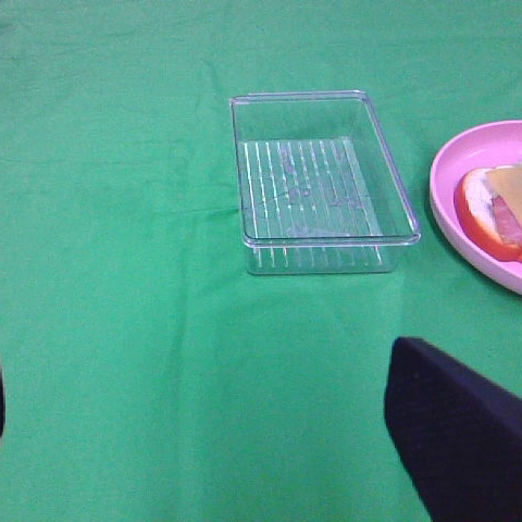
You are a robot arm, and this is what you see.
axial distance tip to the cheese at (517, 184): 34.3 centimeters
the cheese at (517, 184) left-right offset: 28.2 centimeters to the right
